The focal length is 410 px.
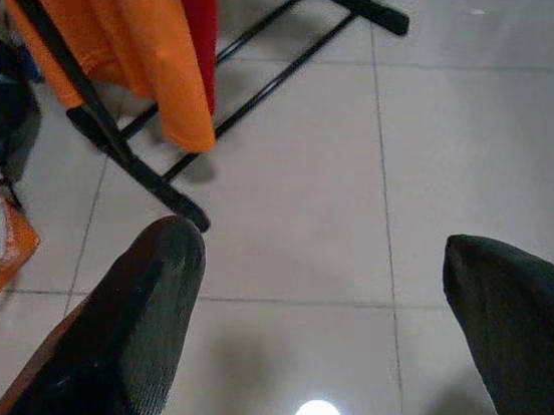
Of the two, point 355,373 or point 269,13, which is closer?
point 355,373

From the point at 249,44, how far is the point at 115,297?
0.953 m

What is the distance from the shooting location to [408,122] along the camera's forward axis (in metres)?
0.843

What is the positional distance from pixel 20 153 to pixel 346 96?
2.154 ft

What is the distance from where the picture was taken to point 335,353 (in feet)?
2.094

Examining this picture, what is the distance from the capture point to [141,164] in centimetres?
74.6

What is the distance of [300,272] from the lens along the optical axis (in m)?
0.700

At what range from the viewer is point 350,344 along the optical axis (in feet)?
2.114

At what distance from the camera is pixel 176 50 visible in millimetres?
468

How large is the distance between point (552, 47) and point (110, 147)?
1.030 m

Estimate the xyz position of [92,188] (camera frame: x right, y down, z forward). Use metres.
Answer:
(-0.342, -0.035, 0.781)

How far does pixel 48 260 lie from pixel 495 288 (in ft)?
2.540

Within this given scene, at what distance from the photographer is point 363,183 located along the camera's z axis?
77.6cm

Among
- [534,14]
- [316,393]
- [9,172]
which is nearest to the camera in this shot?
[316,393]

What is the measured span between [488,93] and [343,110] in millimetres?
332

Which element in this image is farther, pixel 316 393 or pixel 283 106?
pixel 283 106

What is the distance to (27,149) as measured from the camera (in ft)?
2.684

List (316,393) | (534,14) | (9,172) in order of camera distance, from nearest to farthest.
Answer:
(316,393)
(9,172)
(534,14)

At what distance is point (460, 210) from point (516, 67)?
0.430 m

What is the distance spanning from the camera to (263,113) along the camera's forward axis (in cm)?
84.8

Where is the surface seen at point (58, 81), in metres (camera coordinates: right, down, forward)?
(-0.320, -0.185, 0.617)

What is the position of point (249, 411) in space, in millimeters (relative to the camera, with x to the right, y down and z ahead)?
(-40, 299, 605)

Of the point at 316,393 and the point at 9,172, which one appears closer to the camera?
the point at 316,393
